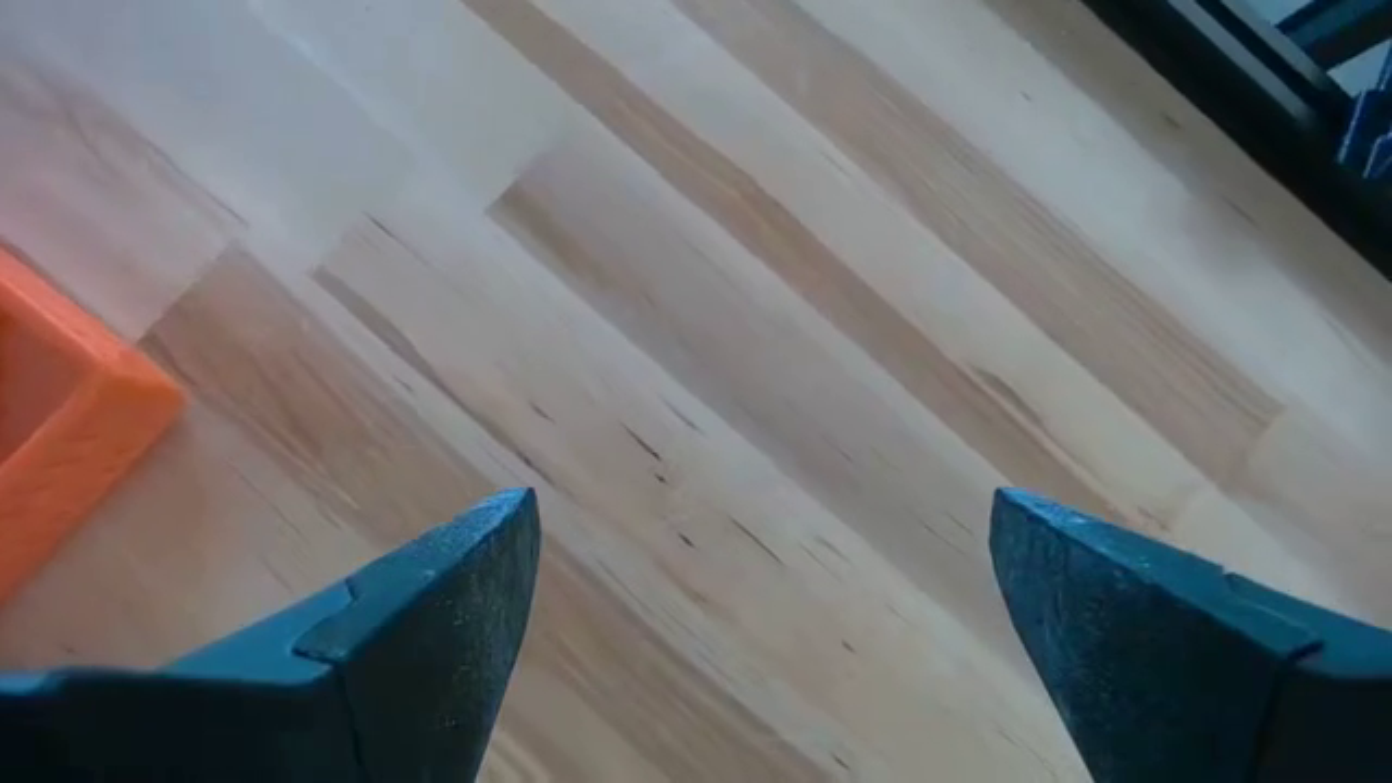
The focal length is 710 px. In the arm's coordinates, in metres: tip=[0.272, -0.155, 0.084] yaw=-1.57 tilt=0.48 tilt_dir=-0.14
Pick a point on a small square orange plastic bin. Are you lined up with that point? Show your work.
Small square orange plastic bin: pixel (90, 399)
Where the gripper would land: (718, 496)
Gap right in the image ≈ -0.132 m
Gap up in the image ≈ 0.021 m
Image right, in the arm's axes = (cos(yaw), sin(yaw)) = (cos(-1.57), sin(-1.57)) = (0.001, -1.000)
Image up, in the arm's axes = (-sin(yaw), cos(yaw)) = (1.000, 0.001)
Move = gap right · image right + gap up · image up = -0.132 · (0.001, -1.000) + 0.021 · (1.000, 0.001) = (0.021, 0.132) m
Goal = tip + move = (0.272, -0.155) + (0.021, 0.132) = (0.293, -0.023) m
Length of the move = √(0.021² + 0.132²) = 0.134 m
Lined up (within 0.02 m)? 0.134 ≥ 0.02, so no
